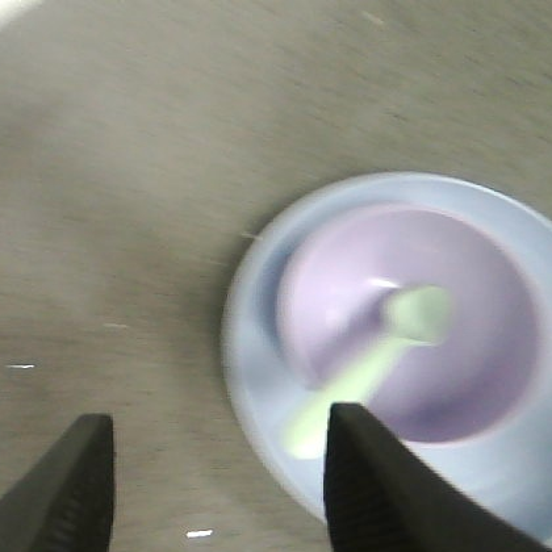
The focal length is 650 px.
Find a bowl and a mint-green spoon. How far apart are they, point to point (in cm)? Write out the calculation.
Bowl: at (455, 388), depth ≈ 37.4 cm
Mint-green spoon: at (417, 312), depth ≈ 39.1 cm
Offset across the image ≈ 4.6 cm
Depth offset = 39.1 - 37.4 = 1.7 cm
Total distance = √(offset across the image² + depth offset²) = √(4.6² + 1.7²) = 4.9 cm
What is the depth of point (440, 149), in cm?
44.1
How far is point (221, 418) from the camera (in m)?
0.396
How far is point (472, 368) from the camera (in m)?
0.378
